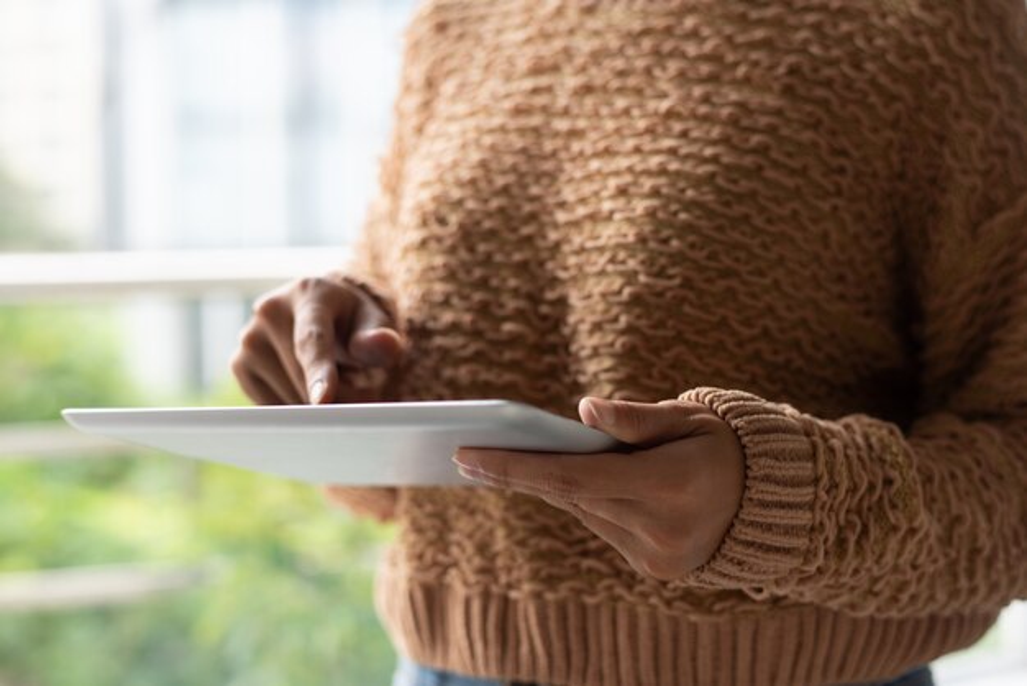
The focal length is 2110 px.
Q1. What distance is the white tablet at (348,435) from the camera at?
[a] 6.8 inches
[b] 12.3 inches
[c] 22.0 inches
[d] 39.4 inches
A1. [d]

